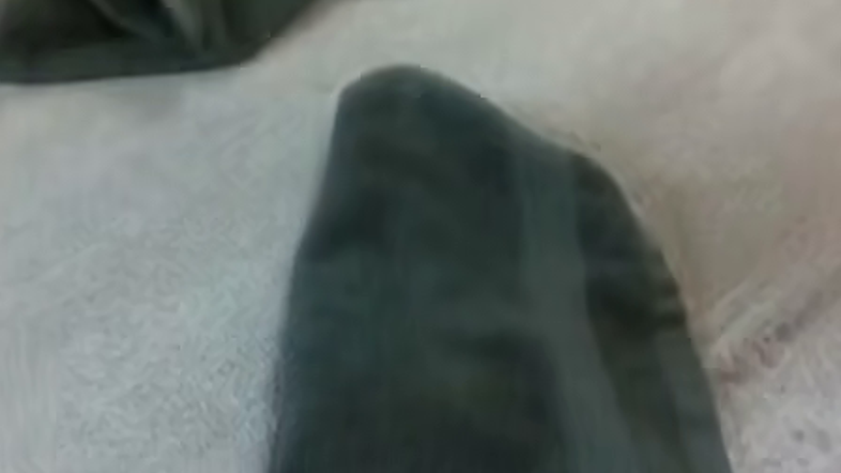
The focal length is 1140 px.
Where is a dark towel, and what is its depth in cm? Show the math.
Location: (498, 438)
Edges: (281, 358), (684, 317)
Size in the image = √((684 - 281)² + (358 - 317)²) = 405 px
Actual size ≈ 16.7 cm
Distance = focal length · actual size / size in the image = 1140 · 16.7 / 405 = 47.0 cm
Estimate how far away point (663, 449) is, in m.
0.438
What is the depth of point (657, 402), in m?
0.451
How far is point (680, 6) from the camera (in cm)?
60.7
